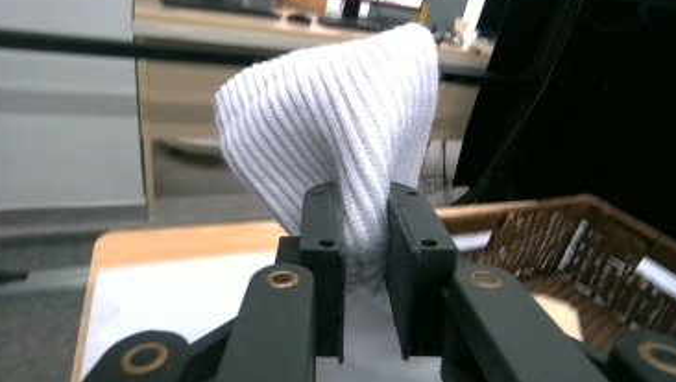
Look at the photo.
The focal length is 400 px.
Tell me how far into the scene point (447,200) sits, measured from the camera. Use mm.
1985

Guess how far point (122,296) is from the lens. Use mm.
395

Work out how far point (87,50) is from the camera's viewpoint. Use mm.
922

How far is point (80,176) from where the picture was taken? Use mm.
1353

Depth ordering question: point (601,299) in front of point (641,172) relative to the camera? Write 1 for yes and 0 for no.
1

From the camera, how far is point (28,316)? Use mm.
1054

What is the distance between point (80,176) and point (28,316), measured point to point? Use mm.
500

